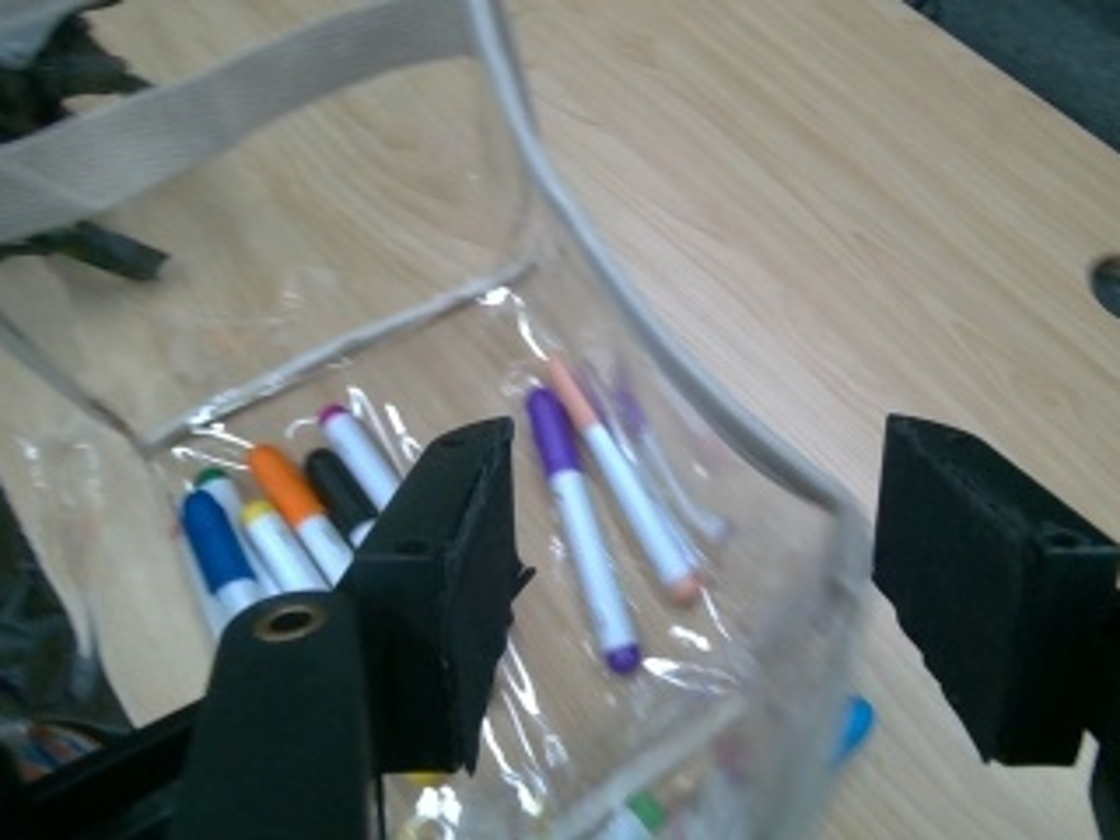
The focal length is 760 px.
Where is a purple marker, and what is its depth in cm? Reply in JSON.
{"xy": [614, 635], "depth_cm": 30.8}
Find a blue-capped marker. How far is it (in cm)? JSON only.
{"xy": [229, 579], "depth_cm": 30.6}
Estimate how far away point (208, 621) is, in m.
0.31
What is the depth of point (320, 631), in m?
0.06
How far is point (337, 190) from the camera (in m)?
0.42
